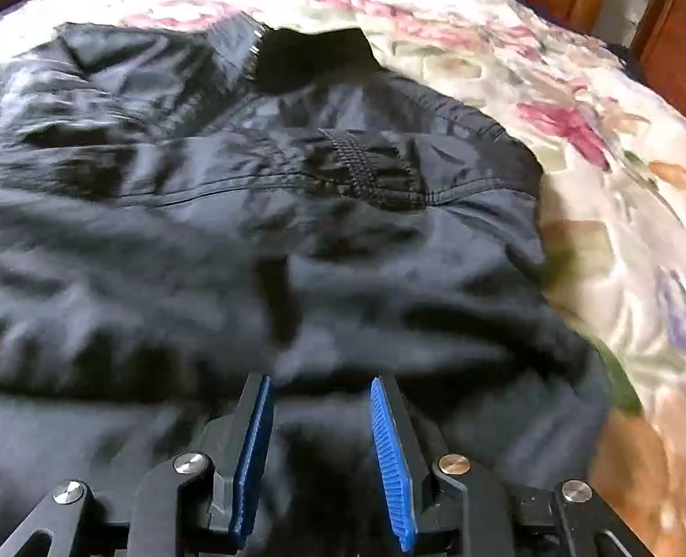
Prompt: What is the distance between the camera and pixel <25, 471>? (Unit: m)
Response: about 0.090 meters

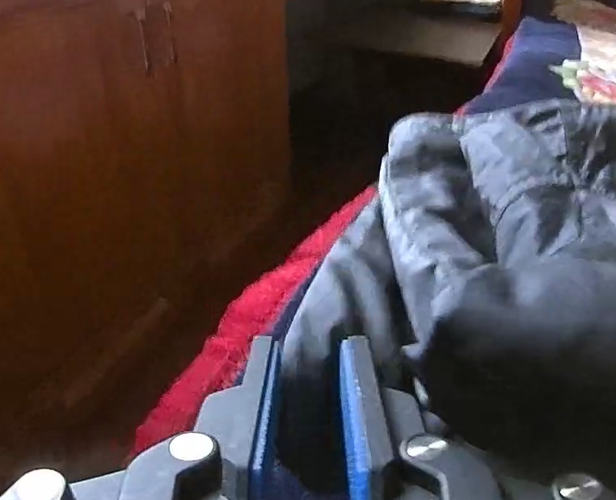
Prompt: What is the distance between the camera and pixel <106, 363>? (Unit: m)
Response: about 0.733 meters

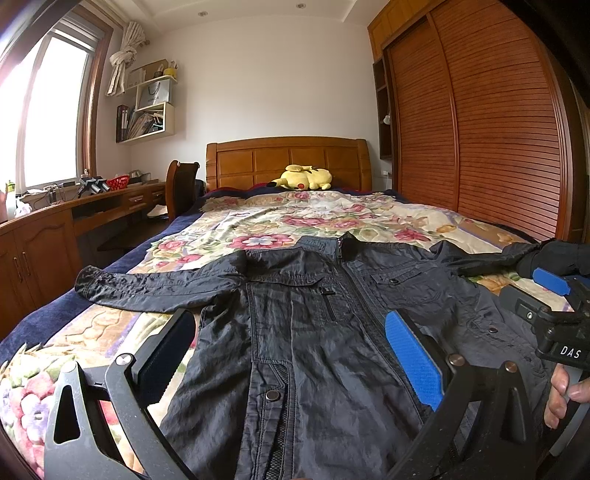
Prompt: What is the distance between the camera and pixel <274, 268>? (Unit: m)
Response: about 0.501 meters

